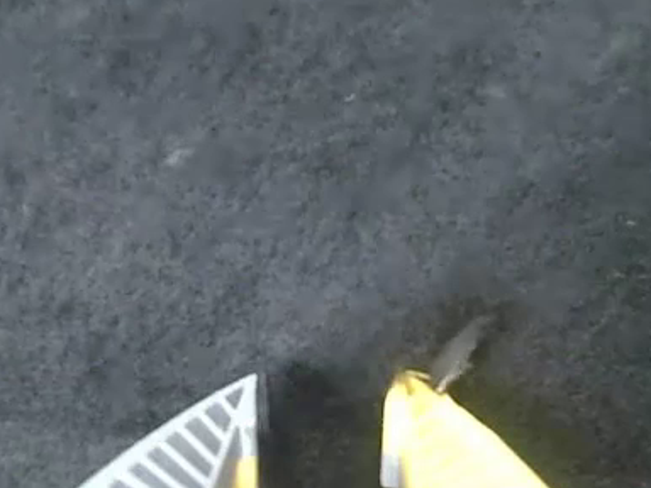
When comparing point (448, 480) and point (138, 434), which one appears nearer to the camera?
point (448, 480)

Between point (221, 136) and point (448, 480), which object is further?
point (221, 136)

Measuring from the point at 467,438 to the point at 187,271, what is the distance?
0.168 ft

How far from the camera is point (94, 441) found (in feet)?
0.42

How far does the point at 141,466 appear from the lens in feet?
0.33

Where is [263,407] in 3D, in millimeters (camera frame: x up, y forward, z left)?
(-26, 122, 10)

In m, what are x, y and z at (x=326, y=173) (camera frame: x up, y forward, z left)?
(0.011, 0.122, 0.000)

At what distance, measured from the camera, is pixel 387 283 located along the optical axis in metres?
0.12

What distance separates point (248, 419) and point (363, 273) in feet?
0.10

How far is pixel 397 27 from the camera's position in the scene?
120mm

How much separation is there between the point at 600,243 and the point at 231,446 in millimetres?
64

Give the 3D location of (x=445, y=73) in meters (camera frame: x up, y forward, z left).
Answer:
(0.026, 0.120, -0.018)

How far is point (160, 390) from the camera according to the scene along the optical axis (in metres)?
0.13

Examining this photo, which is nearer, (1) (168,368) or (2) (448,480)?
(2) (448,480)

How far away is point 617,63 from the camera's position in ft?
0.39

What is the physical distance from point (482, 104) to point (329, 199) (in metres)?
0.03

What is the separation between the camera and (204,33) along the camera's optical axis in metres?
0.12

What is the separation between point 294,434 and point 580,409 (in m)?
0.05

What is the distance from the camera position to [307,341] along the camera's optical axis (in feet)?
0.41

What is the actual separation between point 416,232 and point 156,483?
54 millimetres

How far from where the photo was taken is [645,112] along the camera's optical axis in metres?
0.12
